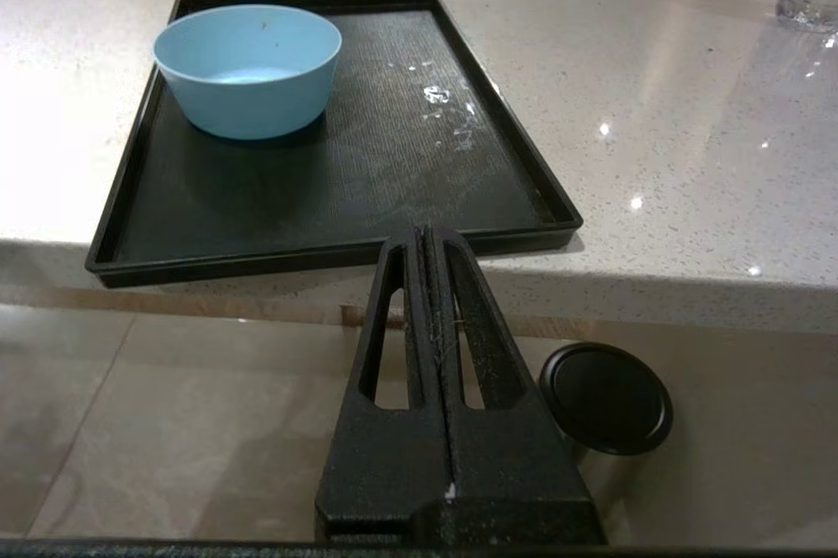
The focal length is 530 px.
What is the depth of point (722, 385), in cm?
73.8
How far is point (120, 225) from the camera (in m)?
0.282
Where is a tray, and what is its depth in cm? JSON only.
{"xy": [346, 187], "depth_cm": 30.9}
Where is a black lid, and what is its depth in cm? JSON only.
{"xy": [607, 396], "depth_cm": 83.7}
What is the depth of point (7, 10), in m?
0.486
